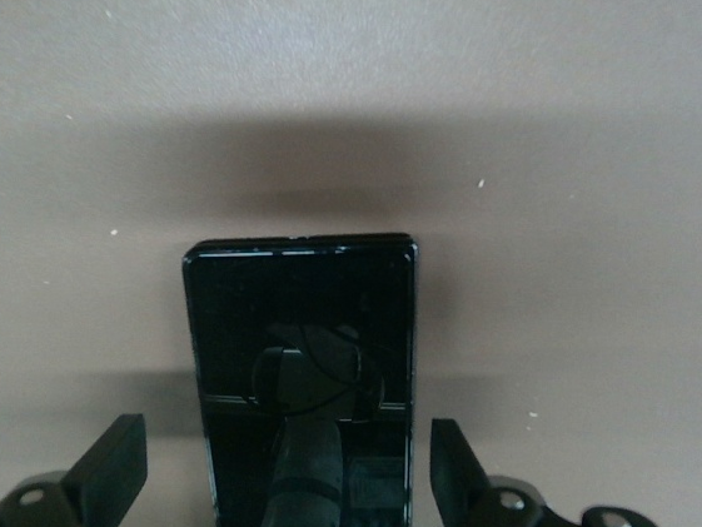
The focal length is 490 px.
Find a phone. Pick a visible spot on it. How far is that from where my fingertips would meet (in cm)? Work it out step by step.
Where the fingertips would meet: at (292, 429), depth ≈ 16.4 cm
Phone: at (303, 321), depth ≈ 14.3 cm
Ahead = object depth - fingertip depth = 14.3 - 16.4 = -2.1 cm
Right of the fingertips ≈ 0.5 cm
Down from the fingertips ≈ -4.0 cm
Total distance = √(ahead² + right² + down²) = √((-2.1)² + 0.5² + (-4.0)²) = 4.5 cm
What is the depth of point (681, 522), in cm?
18.6
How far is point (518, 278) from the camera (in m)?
0.15
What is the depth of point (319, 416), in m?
0.15
